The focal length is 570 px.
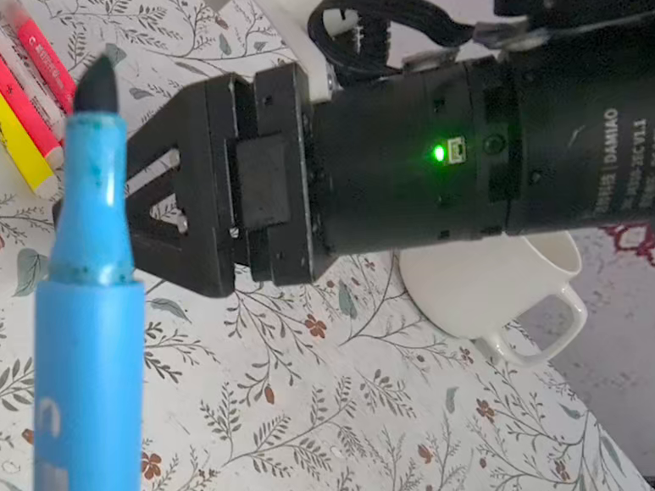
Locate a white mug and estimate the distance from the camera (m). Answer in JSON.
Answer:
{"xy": [492, 296], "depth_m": 0.510}

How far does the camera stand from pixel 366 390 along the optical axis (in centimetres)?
42.1

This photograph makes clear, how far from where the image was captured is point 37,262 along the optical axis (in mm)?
281

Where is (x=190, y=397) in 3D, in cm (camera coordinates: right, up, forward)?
(-7.2, -7.7, 30.6)

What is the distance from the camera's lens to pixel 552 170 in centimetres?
20.8

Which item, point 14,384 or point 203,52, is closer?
point 14,384

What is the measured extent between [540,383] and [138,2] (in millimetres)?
470

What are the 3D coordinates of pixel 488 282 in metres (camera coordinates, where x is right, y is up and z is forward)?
(0.107, -0.029, 0.504)

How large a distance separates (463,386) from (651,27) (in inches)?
13.37

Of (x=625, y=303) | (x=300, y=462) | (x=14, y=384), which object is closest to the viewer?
(x=14, y=384)

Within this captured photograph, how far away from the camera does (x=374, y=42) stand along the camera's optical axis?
235mm

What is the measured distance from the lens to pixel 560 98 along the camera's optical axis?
206mm

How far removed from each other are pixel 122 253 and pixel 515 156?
16.4 centimetres

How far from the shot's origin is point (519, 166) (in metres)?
0.209

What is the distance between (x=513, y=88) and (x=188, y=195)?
0.323 feet

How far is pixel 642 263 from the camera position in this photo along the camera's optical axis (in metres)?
0.646

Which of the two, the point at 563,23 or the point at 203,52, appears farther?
the point at 203,52

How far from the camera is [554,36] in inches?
8.30
